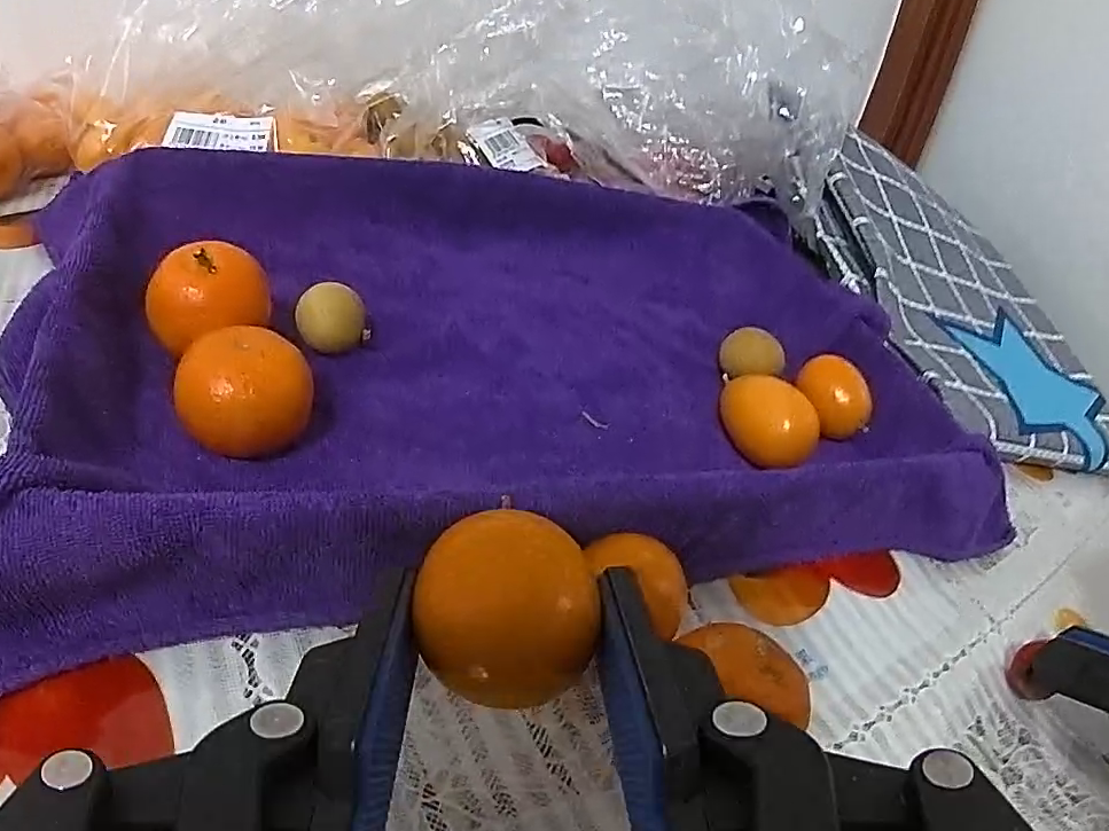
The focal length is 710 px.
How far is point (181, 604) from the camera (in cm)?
14.3
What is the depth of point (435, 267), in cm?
30.3
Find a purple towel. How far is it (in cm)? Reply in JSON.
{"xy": [545, 322], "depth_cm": 28.8}
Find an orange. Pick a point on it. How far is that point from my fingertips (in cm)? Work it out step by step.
Where the fingertips would meet: at (503, 590), depth ≈ 13.1 cm
Orange: at (506, 596), depth ≈ 10.2 cm
Forward = object depth - fingertip depth = 10.2 - 13.1 = -2.9 cm
Right of the fingertips ≈ 0.1 cm
Down from the fingertips ≈ -0.7 cm
Total distance = √(forward² + right² + down²) = √((-2.9)² + 0.1² + (-0.7)²) = 3.0 cm
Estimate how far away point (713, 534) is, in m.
0.19
